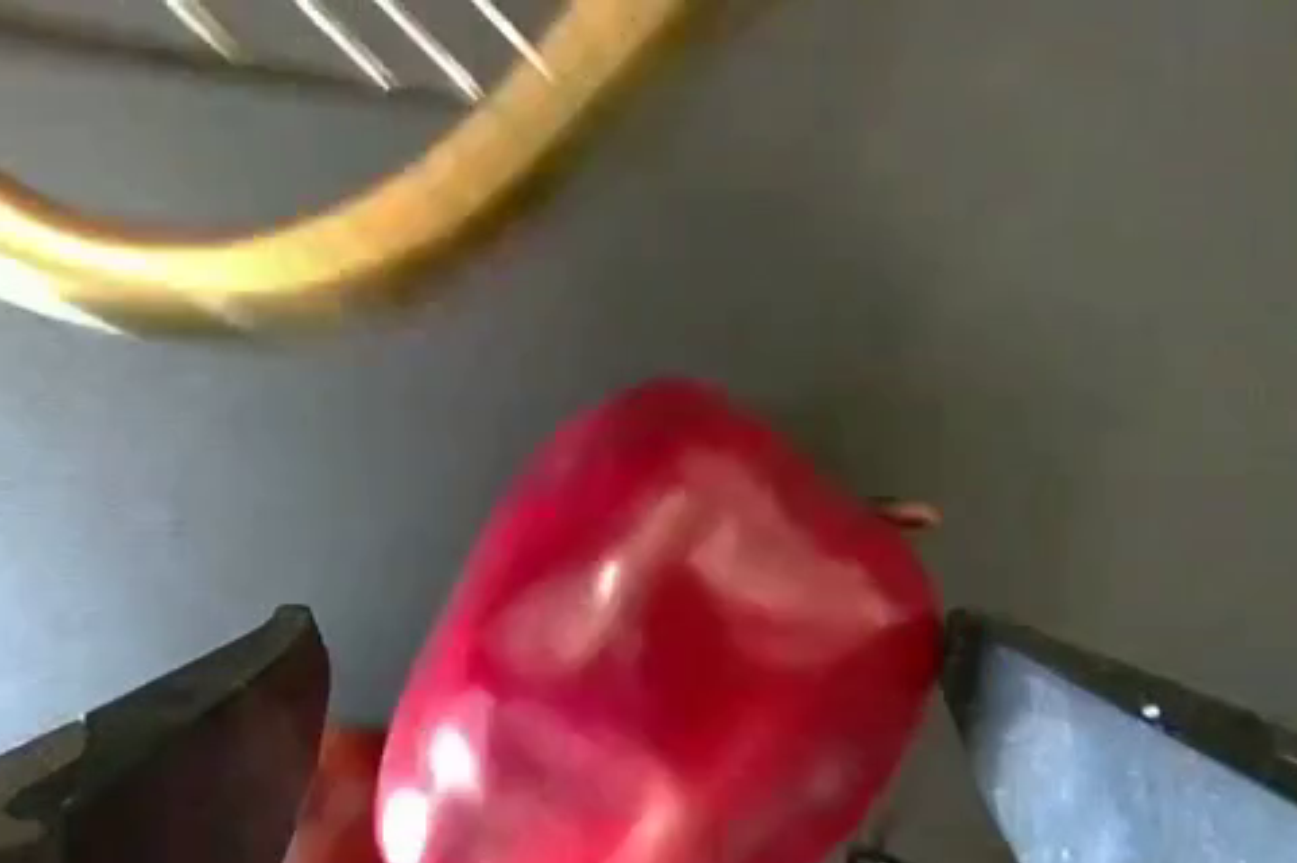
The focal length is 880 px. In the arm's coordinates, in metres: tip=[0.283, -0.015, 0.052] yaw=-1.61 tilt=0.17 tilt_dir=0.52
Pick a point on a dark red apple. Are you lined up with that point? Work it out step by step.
Dark red apple: at (664, 678)
Spot straight below the gripper: (643, 646)
Error right in the image: about 0.002 m
Error up in the image: about -0.002 m
Image right, in the arm's axes = (cos(yaw), sin(yaw)) = (cos(-1.61), sin(-1.61)) = (-0.039, -0.999)
Image up, in the arm's axes = (-sin(yaw), cos(yaw)) = (0.999, -0.039)
Move = error right * image right + error up * image up = 0.002 * (-0.039, -0.999) + (-0.002) * (0.999, -0.039) = (-0.002, -0.002) m
New position = tip + move = (0.283, -0.015) + (-0.002, -0.002) = (0.281, -0.017) m
Length of the move = sqrt((-0.002)^2 + (-0.002)^2) = 0.003 m
Lined up (within 0.02 m)? 0.003 < 0.02, so yes
